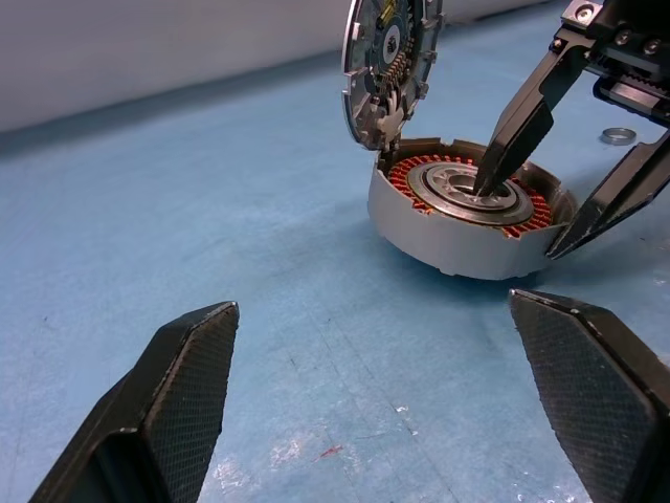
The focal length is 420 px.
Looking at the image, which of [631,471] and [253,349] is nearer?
[631,471]

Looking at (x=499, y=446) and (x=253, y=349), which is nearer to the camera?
(x=499, y=446)

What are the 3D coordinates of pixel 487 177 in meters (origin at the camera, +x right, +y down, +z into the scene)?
(0.075, -0.038, 0.203)

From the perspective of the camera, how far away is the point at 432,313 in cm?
20.9

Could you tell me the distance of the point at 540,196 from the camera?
0.23 meters

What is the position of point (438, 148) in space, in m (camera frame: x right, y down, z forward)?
(0.060, -0.063, 0.241)

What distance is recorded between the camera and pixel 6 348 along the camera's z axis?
0.727 feet

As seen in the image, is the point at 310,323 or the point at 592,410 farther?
the point at 310,323

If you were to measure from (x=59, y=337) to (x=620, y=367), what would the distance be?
257mm

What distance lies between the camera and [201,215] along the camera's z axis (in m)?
0.29

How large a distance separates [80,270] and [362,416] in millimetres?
209

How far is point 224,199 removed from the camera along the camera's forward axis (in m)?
0.31

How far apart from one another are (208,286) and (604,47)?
0.754ft

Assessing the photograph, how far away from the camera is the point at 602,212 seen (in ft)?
0.55

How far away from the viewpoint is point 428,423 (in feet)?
0.55

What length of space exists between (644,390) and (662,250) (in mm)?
215

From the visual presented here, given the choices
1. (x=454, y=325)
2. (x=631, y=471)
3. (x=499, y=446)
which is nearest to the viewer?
(x=631, y=471)

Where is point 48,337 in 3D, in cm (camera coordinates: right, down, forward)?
(-16.0, 4.6, 22.5)

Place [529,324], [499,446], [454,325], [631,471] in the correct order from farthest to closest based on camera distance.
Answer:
[454,325] > [499,446] > [529,324] > [631,471]

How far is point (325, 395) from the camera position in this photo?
0.18 metres

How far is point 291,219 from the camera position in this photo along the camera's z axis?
10.93 inches

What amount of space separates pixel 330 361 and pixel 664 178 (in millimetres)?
159
